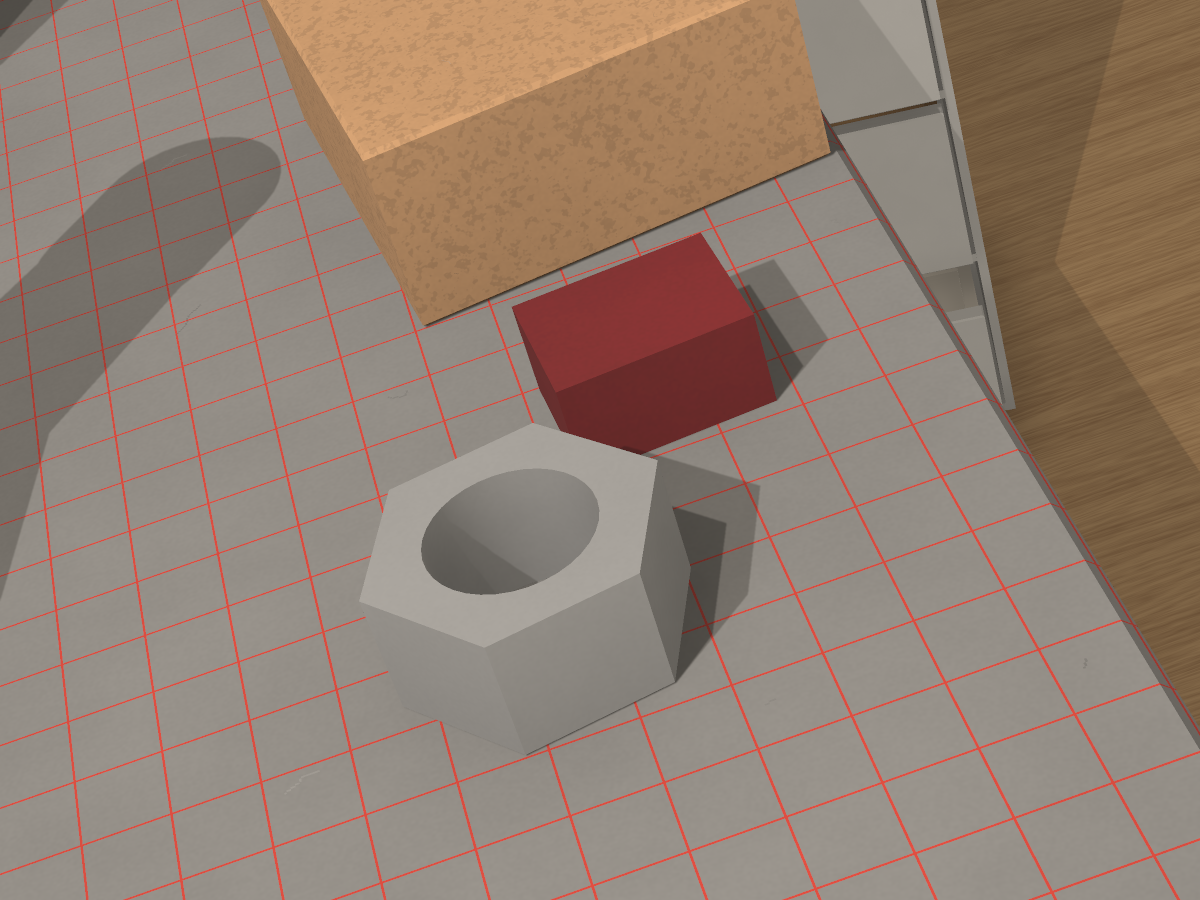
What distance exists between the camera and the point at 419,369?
1.407 ft

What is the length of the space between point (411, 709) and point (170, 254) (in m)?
0.136

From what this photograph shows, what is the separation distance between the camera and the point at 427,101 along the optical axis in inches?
16.68

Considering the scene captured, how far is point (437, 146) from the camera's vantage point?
16.51 inches

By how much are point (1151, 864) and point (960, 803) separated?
26 mm

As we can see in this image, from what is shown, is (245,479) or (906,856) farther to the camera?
(245,479)

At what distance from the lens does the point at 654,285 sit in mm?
402

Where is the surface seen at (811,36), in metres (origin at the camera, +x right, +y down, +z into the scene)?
(0.120, -0.234, 1.524)

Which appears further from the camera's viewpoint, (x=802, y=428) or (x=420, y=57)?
(x=420, y=57)

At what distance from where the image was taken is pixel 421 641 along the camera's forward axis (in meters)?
0.354

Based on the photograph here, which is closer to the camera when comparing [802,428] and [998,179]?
[802,428]

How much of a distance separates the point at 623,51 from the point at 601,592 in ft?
0.362

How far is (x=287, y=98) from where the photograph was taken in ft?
1.658

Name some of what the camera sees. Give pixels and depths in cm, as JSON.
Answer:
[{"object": "block", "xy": [647, 349], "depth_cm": 39.0}]

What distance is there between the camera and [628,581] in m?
0.347

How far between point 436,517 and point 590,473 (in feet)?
0.072

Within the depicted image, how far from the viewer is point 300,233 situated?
0.468m

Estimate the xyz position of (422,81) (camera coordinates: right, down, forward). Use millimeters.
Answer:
(-28, -59, 429)
